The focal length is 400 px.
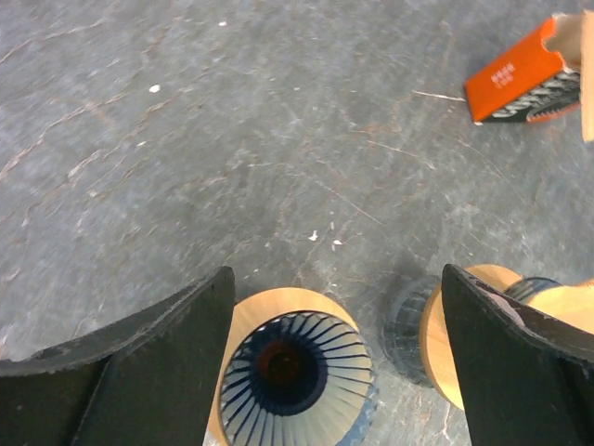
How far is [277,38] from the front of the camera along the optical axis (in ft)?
1.393

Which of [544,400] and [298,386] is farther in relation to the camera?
[298,386]

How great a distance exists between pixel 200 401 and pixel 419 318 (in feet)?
0.893

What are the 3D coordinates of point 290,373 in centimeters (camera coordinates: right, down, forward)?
(-0.4, 11.2, 29.8)

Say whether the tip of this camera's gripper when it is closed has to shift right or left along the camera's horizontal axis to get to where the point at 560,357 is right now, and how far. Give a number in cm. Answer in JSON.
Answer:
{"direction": "right", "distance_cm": 3.0}

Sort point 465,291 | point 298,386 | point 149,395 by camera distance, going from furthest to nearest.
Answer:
point 298,386, point 465,291, point 149,395

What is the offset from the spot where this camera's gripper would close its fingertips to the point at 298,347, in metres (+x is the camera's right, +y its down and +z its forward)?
(-0.013, 0.070, 0.141)

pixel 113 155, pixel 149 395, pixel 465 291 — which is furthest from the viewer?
pixel 113 155

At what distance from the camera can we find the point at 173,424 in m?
0.097

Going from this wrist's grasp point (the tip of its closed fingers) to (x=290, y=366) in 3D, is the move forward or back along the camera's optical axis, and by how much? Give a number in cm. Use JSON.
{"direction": "forward", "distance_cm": 15.1}

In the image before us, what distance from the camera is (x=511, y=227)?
0.452 meters

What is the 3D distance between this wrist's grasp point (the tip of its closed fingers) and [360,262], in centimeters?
26.2

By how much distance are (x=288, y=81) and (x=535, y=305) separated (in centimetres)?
31.4

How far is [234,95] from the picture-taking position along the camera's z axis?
15.92 inches

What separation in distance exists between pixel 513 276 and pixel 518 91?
7.85 inches

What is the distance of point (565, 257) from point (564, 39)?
0.260 metres

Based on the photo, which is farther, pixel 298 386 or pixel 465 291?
pixel 298 386

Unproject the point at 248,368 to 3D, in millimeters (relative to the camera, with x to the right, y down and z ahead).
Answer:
(-31, 95, 265)

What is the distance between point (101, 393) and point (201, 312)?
46 mm

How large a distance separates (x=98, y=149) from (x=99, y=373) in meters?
0.343

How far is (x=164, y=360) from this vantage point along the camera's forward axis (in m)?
0.093

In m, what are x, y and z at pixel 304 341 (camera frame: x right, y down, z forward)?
(0.006, 0.083, 0.282)

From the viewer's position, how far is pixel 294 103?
1.368 ft

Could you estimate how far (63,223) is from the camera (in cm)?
35.5

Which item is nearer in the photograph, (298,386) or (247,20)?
(298,386)

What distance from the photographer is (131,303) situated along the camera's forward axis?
356 millimetres

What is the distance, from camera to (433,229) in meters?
0.429
